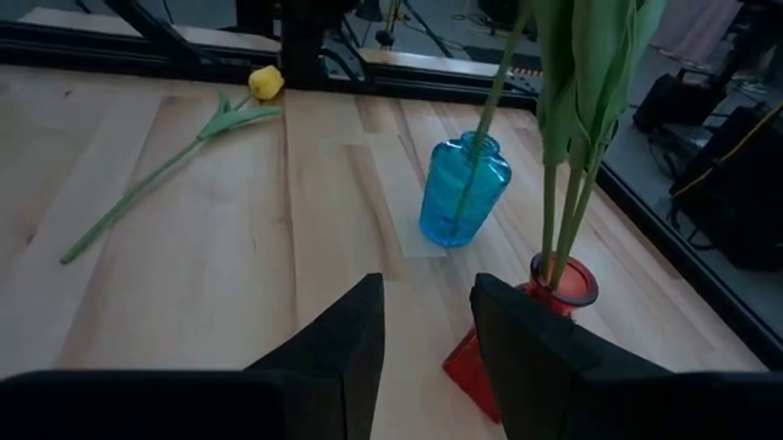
Q: As the wrist camera sees it, which direction, right or left, takes the gripper away from contact with the red vase?
A: Left.
Q: Does moving the red vase to the image centre require increasing its x-coordinate?
A: No.
